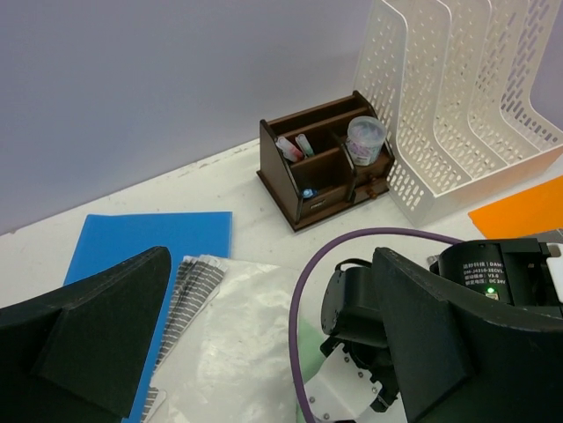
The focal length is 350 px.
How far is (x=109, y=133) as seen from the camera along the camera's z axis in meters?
0.525

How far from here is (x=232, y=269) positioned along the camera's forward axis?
50.4 centimetres

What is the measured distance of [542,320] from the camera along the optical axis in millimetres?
71

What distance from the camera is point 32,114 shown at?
0.448 m

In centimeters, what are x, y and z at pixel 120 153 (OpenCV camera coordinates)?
(-26.8, -10.2, 56.1)

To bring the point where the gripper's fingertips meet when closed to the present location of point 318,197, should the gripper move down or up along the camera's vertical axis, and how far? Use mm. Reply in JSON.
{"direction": "up", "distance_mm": 45}

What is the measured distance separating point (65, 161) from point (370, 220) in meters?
0.498

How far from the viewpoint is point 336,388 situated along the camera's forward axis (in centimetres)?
33.4

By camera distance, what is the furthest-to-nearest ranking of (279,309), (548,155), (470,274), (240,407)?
(548,155) > (279,309) > (240,407) > (470,274)

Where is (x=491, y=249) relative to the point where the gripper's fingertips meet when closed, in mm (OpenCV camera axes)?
(151, 7, 90)

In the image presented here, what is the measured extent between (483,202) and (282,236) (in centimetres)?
38.0

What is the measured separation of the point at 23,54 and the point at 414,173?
0.548m

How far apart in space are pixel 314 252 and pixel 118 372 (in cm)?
46.3

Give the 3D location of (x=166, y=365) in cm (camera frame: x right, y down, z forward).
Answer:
(-14.5, 18.4, 42.1)

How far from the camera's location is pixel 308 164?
53.0cm

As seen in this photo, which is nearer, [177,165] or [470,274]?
[470,274]

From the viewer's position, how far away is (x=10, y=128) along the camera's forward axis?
1.463 feet

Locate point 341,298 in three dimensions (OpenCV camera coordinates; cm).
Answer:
(4.5, 6.4, 26.9)

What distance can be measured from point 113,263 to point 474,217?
611 mm

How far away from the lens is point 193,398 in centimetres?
40.6

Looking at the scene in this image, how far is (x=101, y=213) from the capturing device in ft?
1.903

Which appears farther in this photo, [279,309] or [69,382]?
[279,309]

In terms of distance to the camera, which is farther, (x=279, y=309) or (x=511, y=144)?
(x=511, y=144)

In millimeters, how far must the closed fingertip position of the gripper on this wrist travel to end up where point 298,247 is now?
413

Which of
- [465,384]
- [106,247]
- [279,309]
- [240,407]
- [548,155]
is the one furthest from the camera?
[548,155]

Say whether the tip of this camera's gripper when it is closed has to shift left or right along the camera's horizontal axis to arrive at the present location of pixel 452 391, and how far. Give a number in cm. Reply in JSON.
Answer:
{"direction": "right", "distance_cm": 4.6}

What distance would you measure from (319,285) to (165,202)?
0.986 ft
